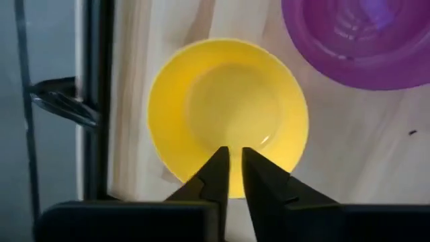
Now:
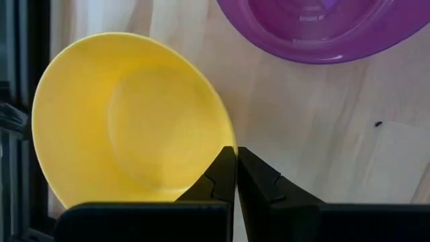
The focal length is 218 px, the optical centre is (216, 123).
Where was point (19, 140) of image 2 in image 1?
[88, 133]
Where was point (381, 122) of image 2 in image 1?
[415, 131]
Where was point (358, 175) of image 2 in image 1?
[388, 174]
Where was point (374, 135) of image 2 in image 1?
[408, 141]
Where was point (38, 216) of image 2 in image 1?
[100, 194]
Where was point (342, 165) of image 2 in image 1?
[375, 165]
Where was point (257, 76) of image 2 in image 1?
[305, 85]
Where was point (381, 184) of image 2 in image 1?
[408, 182]
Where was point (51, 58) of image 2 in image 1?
[112, 60]
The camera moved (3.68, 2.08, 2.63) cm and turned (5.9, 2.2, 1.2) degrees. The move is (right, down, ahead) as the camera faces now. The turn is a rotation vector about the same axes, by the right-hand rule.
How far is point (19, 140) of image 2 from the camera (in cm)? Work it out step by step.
In image 1: (88, 133)
Lens distortion: small
With the camera's turn undone = (88, 133) rotated by (-5.9, -2.2, -1.2) degrees = (75, 159)
Parallax in x = 75 − 19 = 56 px
Pixels from centre = 75 − 216 = -141 px
Depth = (focal length × move right − pixels from centre × move ahead) ÷ parallax = (218 × 3.68 − (-141) × 2.63) ÷ 56 = (802.24 − (-370.83)) ÷ 56 = 1173.07 ÷ 56 = 20.9 cm
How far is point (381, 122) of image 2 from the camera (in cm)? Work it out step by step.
In image 1: (415, 131)
Lens distortion: small
With the camera's turn undone = (415, 131) rotated by (-5.9, -2.2, -1.2) degrees = (402, 149)
Parallax in y = 149 − 122 = 27 px
Pixels from centre = 149 − 123 = 26 px
Depth = (focal length × move down − pixels from centre × move ahead) ÷ parallax = (218 × 2.08 − 26 × 2.63) ÷ 27 = (453.44 − 68.38) ÷ 27 = 385.06 ÷ 27 = 14.3 cm
